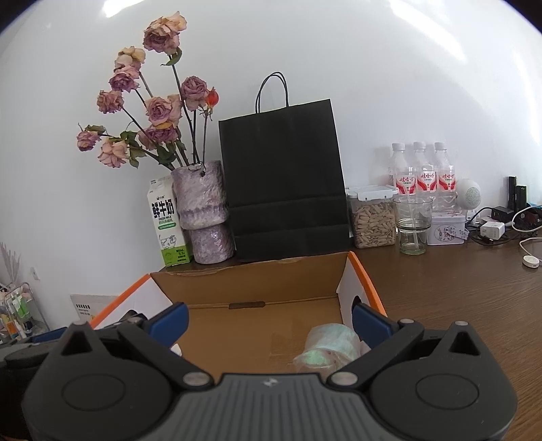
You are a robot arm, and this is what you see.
Of point (x=427, y=134) and point (x=436, y=268), the one sitting further away is point (x=427, y=134).
As the crow flies, point (x=105, y=119) to point (x=195, y=263) is 60.1 cm.
Point (x=105, y=119) sits 64.5 cm from the camera.
The image puts point (x=195, y=263) at a depth of 64.6 cm.
The z-distance from the camera to point (x=272, y=322) is 34.2 cm.
Point (x=463, y=155) is at a depth of 51.1 cm.
Point (x=238, y=158) has a depth from the camera of 53.1 cm.
